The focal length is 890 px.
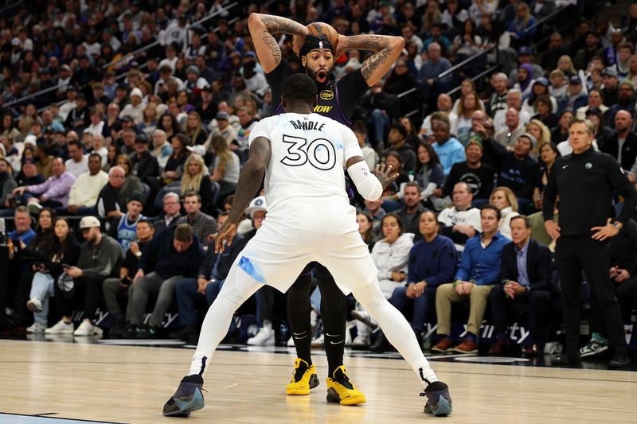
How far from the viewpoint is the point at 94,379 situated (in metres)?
5.66

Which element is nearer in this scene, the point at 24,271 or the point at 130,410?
the point at 130,410

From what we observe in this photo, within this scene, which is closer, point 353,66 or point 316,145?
point 316,145

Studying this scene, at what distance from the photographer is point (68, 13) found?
22453 millimetres

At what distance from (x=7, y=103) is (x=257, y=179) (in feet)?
58.6

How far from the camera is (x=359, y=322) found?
30.2 ft

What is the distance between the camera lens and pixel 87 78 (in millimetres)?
19766

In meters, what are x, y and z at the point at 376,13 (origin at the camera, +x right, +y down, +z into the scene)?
(1.11, -3.80, 17.02)

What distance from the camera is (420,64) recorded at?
15.3 metres

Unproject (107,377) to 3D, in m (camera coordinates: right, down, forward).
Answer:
(-1.39, 1.09, 5.83)

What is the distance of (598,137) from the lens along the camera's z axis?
1064 cm

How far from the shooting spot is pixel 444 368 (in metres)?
6.79

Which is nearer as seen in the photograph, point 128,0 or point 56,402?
point 56,402

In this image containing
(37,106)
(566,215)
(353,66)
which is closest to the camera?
(566,215)

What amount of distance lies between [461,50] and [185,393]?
39.1 ft

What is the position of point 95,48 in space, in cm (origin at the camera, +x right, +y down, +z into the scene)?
(-527, -388, 2100)

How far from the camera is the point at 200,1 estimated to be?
20547 millimetres

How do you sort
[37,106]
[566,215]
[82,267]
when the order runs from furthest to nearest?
[37,106], [82,267], [566,215]

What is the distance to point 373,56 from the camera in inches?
206

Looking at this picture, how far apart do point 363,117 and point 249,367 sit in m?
7.18

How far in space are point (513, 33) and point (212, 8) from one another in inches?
312

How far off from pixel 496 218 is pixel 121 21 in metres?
15.1

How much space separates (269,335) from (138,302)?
1.98 meters
